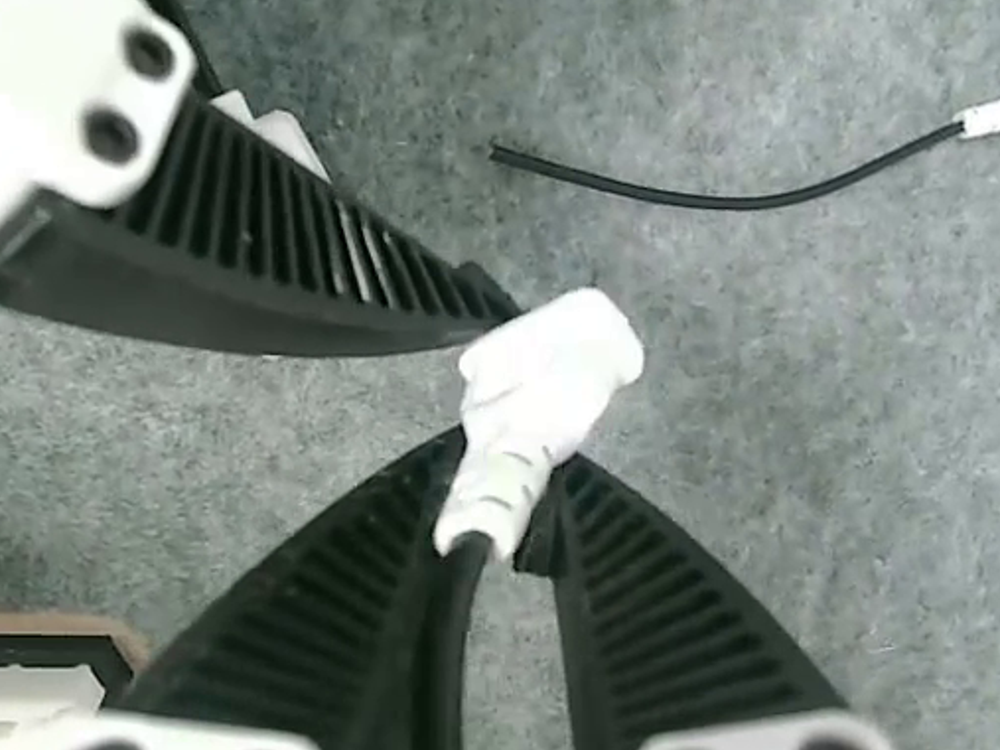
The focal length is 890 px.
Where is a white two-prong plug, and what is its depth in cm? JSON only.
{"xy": [543, 372], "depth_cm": 11.9}
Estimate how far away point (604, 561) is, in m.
0.10
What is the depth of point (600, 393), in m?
0.12
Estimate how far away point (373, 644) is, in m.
0.09
